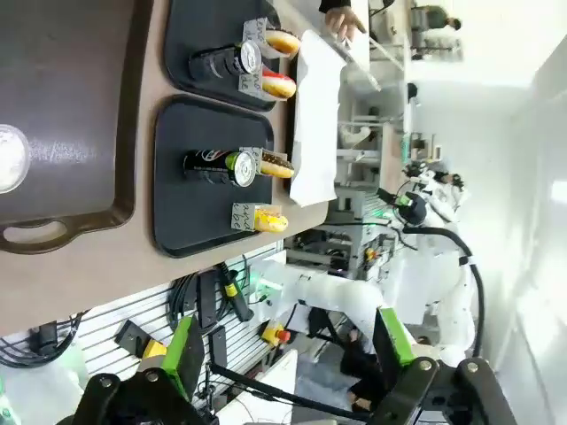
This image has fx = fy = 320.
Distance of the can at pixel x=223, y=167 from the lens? 45 centimetres
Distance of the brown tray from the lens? 30 centimetres
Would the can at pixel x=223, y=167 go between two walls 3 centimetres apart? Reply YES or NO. NO
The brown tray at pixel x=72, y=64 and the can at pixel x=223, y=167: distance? 25 centimetres
